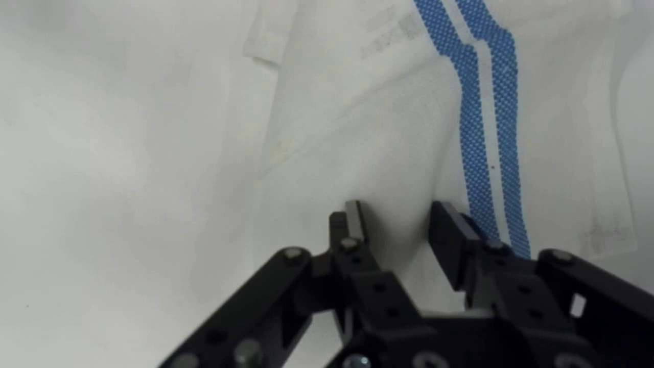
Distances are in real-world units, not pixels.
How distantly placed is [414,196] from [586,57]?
9.6 centimetres

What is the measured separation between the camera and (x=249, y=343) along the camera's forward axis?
0.281 feet

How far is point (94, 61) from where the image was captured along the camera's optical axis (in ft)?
0.79

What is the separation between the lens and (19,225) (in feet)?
0.87

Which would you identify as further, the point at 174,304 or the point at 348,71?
the point at 174,304

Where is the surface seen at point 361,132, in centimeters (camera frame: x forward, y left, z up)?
(16.4, -1.4, 2.3)

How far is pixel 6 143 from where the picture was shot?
0.848ft

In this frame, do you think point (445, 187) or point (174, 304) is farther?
point (174, 304)

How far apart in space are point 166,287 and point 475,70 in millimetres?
226

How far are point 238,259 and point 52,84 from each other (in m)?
0.17

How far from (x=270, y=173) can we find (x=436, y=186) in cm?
8.1

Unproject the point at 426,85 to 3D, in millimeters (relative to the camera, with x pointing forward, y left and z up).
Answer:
(157, -41, 42)

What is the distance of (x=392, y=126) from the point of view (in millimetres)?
160

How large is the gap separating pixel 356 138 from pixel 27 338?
0.962ft

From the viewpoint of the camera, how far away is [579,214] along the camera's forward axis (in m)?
0.17

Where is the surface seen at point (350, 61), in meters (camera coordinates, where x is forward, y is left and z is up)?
(0.165, -0.009, 0.055)

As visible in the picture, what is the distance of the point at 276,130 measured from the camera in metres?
0.18

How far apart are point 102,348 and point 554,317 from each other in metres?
0.29

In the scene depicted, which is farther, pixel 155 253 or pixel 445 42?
pixel 155 253

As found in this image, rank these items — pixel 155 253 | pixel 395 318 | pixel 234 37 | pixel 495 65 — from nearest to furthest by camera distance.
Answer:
pixel 395 318 → pixel 495 65 → pixel 234 37 → pixel 155 253

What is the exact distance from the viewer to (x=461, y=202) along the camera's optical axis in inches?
6.52

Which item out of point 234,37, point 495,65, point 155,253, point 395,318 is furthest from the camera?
point 155,253

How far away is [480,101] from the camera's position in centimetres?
15.8
